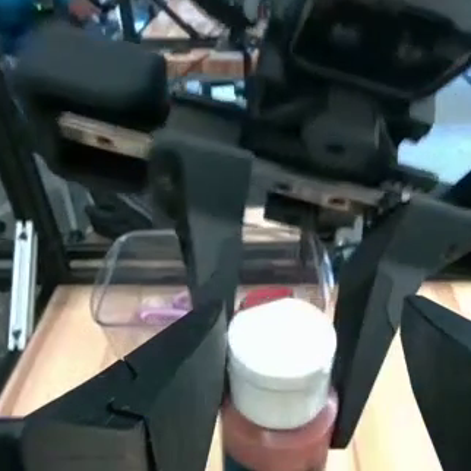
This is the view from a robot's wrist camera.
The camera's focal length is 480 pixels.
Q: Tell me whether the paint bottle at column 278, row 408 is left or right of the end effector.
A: Left.
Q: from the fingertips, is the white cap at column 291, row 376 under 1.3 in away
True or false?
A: True.
